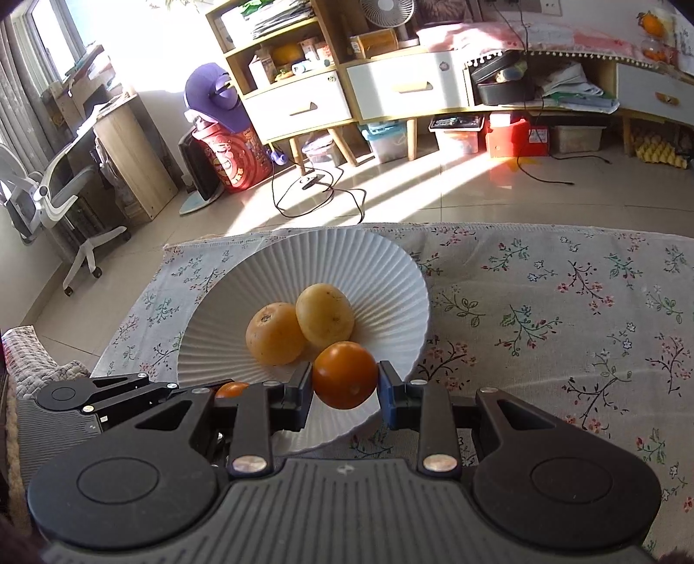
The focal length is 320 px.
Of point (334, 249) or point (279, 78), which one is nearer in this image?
point (334, 249)

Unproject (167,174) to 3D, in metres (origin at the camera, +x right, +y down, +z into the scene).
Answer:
(-1.074, -0.737, 1.657)

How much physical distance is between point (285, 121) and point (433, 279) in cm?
102.2

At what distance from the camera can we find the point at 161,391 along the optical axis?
17.6 cm

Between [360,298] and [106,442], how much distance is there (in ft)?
0.75

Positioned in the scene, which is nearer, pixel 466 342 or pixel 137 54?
pixel 466 342

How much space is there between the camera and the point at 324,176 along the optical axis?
46.71 inches

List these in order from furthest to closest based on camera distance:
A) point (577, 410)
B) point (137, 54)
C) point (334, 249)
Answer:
point (137, 54) → point (334, 249) → point (577, 410)

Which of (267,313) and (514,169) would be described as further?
(514,169)

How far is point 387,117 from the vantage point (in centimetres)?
96.3

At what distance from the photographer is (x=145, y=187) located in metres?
1.52

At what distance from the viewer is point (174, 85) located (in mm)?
1223

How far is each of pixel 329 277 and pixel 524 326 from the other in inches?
6.81

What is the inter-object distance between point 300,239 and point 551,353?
24.6 centimetres

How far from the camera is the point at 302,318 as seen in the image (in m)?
0.23

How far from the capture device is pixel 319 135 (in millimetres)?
1116

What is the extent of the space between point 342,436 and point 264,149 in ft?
4.68

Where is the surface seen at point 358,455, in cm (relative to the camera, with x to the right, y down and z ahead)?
(1.0, 10.4, 19.3)

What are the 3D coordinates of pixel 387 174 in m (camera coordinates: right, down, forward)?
(0.154, -0.424, 1.074)

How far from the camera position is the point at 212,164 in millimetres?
1293

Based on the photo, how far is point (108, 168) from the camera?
1.30 meters

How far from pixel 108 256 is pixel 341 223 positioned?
150.7 cm

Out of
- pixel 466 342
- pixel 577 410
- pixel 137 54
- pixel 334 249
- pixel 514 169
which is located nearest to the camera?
pixel 577 410
